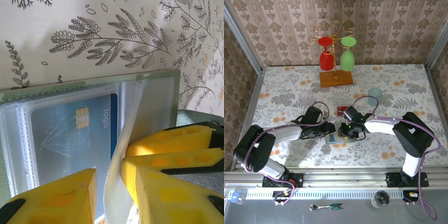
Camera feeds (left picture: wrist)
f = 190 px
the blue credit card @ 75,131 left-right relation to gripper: left
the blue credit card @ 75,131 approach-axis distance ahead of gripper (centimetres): 1.5
